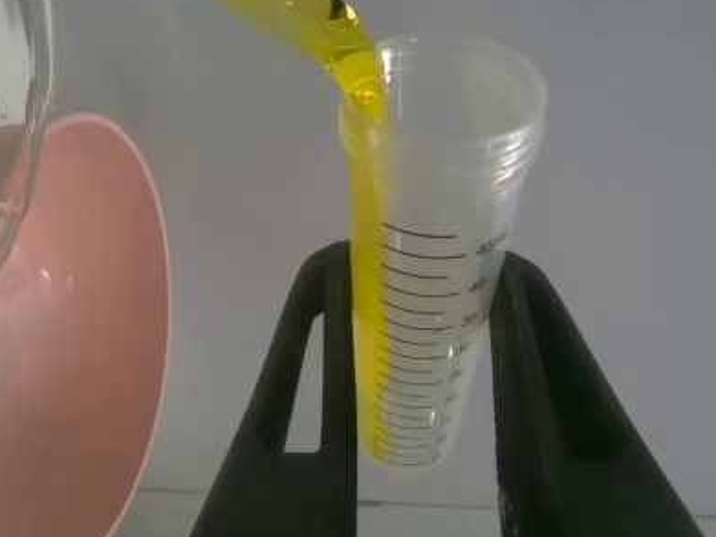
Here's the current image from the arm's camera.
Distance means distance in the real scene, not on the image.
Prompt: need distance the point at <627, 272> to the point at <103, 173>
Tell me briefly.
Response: Looks like 0.254m.

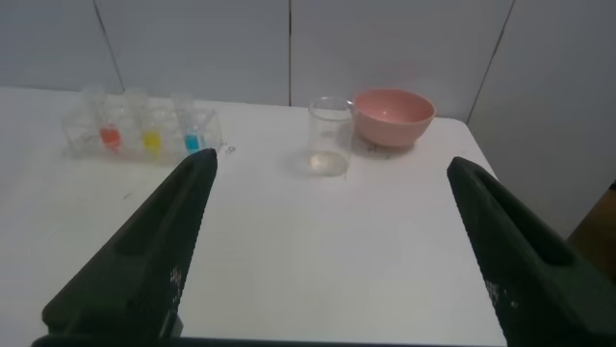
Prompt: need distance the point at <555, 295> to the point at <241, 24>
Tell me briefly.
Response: Looks like 0.660m.

